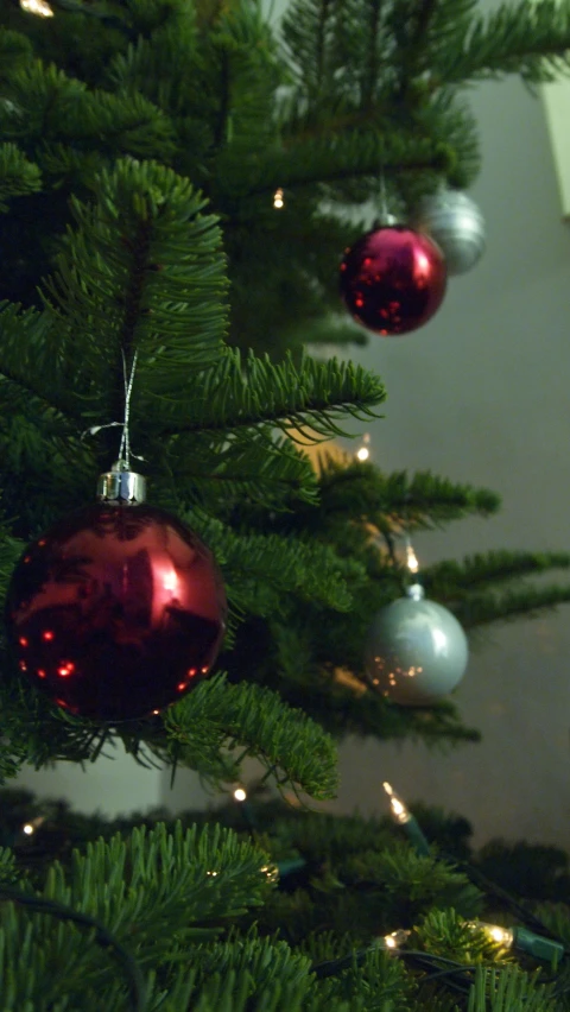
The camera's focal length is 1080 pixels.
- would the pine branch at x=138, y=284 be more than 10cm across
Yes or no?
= No
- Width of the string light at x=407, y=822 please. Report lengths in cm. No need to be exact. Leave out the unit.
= 1
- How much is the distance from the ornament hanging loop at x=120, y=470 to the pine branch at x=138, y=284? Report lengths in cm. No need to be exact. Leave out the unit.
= 7
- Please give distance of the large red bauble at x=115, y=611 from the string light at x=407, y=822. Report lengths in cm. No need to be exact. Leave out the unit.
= 26
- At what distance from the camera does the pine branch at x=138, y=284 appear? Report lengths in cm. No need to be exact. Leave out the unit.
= 33
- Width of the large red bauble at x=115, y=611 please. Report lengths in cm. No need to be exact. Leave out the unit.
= 7
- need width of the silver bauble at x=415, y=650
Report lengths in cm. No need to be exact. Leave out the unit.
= 6
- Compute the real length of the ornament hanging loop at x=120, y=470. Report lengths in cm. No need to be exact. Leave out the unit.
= 5
